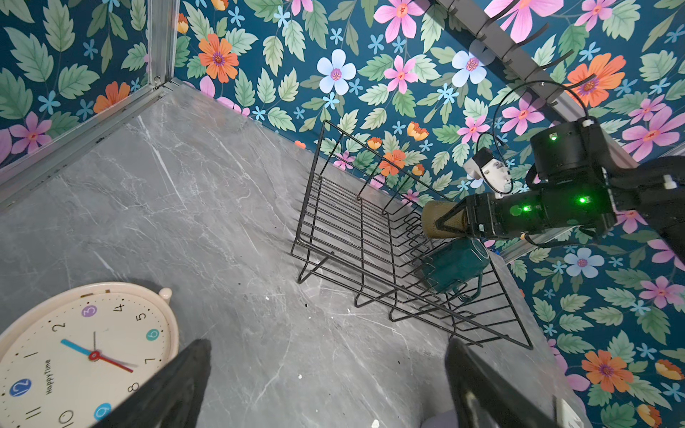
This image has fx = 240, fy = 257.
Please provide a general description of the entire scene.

The photo shows a grey, marble-patterned surface bordered by dark blue wallpaper with colourful flowers and leaves. A dark rack holding a teal, cup-like object stands near a black robotic arm with green lights. Clock numerals are visible on a pale dial at the lower left, and dark, blurred gripper fingers appear along the bottom edge.

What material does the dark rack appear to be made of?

Metal wire

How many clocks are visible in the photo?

There is one clock visible.

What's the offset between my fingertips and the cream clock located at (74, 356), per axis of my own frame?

21.6 centimetres left; 10.3 centimetres down; 7.3 centimetres forward

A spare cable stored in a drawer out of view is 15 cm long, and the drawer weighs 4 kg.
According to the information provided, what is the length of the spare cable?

The spare cable is 15 cm long.

